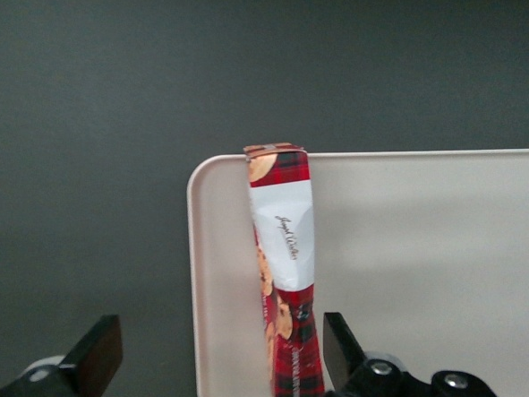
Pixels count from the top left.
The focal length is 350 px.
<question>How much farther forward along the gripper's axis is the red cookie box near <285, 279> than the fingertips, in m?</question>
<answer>About 0.055m along the axis.</answer>
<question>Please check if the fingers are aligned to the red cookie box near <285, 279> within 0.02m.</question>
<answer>no</answer>
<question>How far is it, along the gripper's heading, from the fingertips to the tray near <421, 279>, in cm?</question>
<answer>The tray near <421, 279> is 13.6cm ahead.</answer>
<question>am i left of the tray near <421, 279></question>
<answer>yes</answer>
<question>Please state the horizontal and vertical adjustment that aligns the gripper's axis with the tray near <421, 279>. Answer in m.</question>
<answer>It's 0.168m to the right and 0.037m down.</answer>
